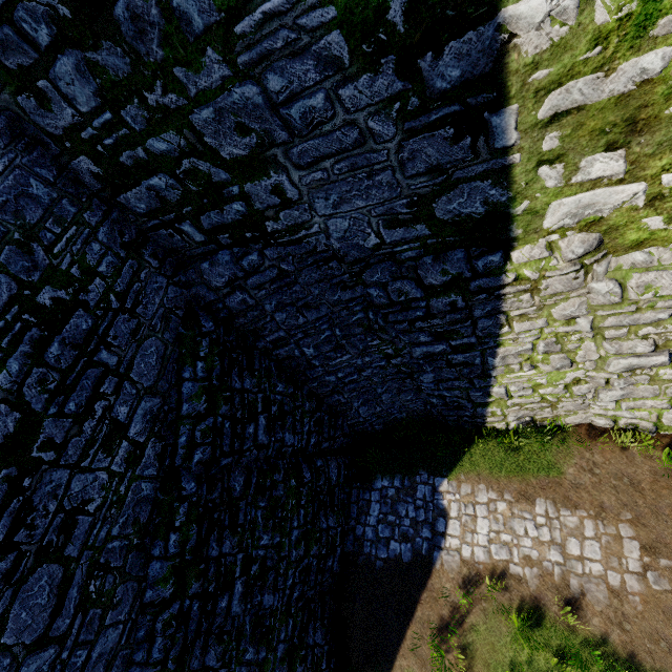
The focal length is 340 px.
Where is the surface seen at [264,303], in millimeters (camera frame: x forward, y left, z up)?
(6859, 1468, 654)

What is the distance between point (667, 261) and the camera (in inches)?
189

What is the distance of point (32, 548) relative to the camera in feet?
14.5

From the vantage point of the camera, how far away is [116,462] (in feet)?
17.8

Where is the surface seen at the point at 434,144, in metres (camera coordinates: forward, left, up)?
(4.00, -1.17, 2.28)

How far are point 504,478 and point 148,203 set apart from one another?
31.8 ft

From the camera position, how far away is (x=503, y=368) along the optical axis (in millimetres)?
7203

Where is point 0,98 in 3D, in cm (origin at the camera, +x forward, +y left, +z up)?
(435, 434, 308)

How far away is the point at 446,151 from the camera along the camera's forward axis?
13.3 ft

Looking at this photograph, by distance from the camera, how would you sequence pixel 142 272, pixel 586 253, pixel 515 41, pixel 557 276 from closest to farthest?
pixel 515 41 → pixel 586 253 → pixel 557 276 → pixel 142 272

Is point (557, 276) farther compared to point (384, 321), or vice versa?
point (384, 321)

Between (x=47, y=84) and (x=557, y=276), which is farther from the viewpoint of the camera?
(x=557, y=276)

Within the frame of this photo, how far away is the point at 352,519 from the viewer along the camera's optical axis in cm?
946

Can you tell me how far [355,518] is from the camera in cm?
944

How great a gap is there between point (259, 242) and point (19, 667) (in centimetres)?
662

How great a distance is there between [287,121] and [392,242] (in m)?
2.33

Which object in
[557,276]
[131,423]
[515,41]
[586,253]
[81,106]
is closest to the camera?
[515,41]

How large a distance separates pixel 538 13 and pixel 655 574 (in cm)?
938

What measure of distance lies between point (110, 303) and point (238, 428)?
3325 millimetres

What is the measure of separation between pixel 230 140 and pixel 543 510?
958cm

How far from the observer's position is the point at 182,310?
6.79 metres

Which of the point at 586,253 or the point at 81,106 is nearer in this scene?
the point at 81,106

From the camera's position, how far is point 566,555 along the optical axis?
718 centimetres
